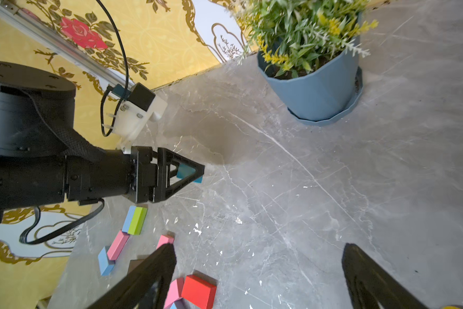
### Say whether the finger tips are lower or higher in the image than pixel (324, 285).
Higher

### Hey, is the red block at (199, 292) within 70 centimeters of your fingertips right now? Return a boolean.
True

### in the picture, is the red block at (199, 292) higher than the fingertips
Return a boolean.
False

